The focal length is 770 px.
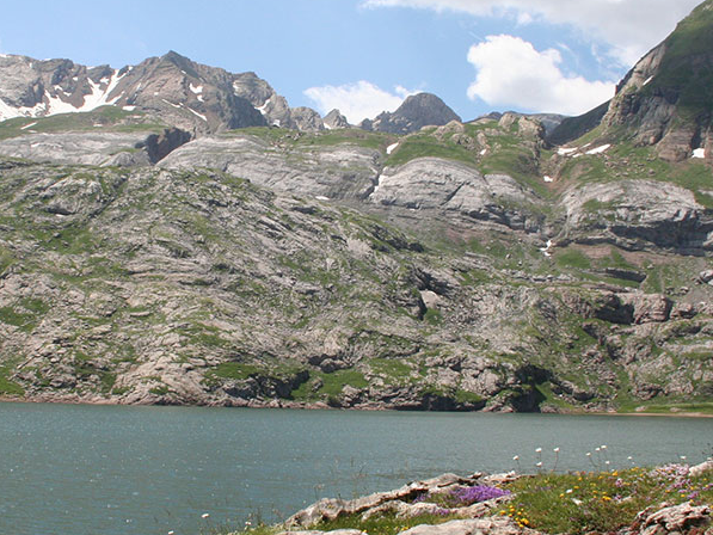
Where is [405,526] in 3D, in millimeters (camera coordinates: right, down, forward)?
(1486, 8745, 26565)

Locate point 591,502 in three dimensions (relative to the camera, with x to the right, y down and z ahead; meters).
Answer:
(6.58, 6.77, 23.48)

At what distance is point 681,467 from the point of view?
25.1 m

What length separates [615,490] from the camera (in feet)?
81.4

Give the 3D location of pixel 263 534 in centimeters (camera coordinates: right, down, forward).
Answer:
(-368, 1021, 2922)

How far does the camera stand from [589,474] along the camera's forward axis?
94.9 ft

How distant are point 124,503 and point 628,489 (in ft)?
148

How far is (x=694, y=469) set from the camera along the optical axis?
24.9 meters

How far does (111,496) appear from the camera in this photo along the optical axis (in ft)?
202

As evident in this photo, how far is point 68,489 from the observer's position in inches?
2526

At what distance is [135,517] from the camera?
176 feet

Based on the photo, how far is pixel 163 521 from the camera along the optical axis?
52395 mm

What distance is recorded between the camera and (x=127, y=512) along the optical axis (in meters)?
55.2

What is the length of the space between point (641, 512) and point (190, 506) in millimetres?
44025
